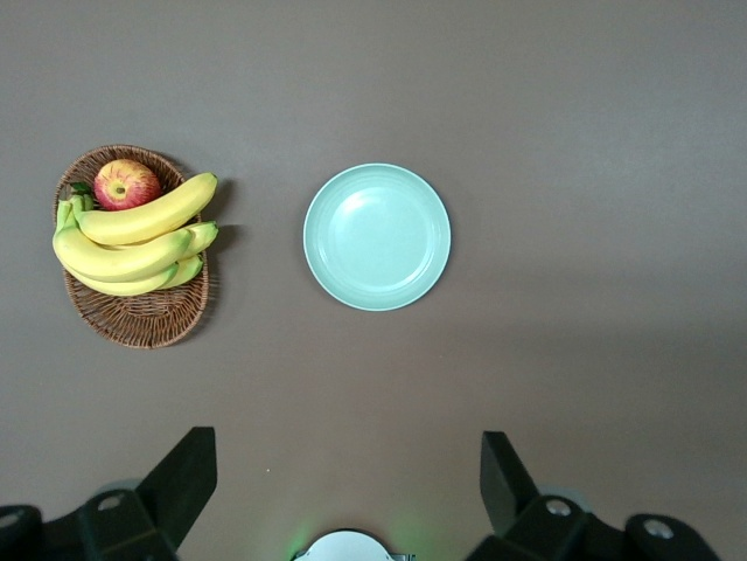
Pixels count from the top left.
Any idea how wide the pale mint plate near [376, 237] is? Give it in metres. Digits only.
0.200
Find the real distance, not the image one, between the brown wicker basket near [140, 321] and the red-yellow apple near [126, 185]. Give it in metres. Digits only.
0.205
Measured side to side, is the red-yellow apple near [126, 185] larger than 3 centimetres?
Yes
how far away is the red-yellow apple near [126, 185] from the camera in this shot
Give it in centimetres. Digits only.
56.1
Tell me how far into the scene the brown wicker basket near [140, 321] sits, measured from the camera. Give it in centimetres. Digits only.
65.7
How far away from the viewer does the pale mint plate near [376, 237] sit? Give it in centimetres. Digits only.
63.1
